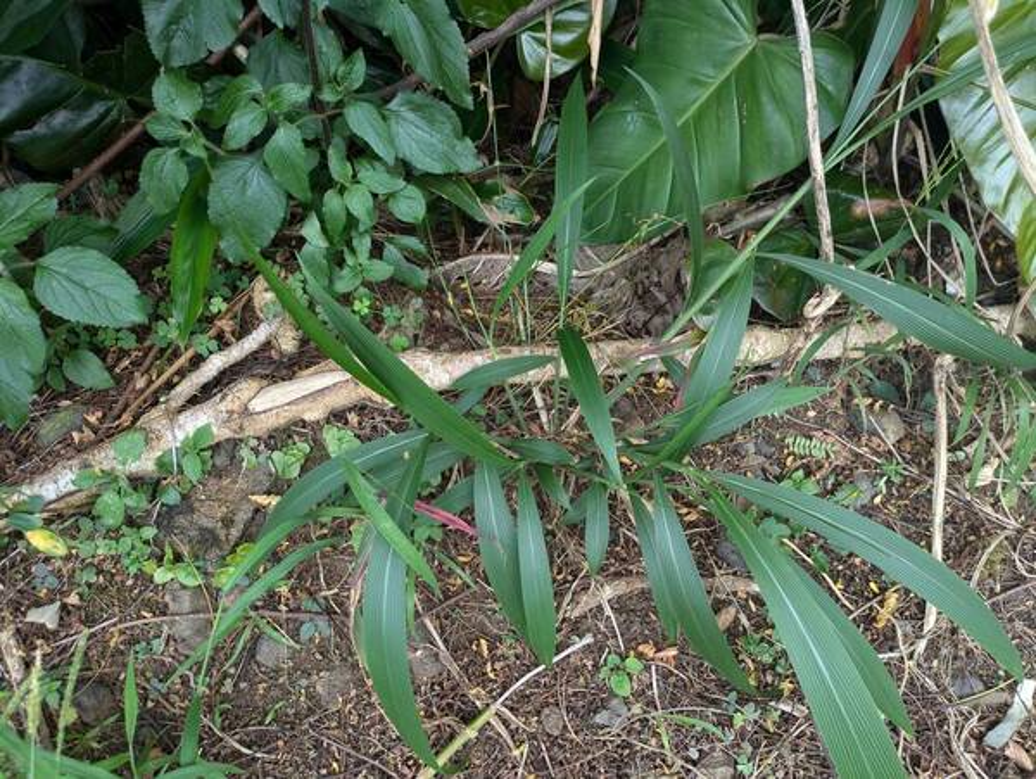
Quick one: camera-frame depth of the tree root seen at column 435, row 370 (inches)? 42.4 inches
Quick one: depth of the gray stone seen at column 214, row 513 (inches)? 41.3 inches
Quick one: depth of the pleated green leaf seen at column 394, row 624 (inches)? 35.1 inches
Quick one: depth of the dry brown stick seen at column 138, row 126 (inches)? 41.4 inches
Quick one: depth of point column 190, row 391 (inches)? 41.6 inches
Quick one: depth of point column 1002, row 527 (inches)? 45.5 inches
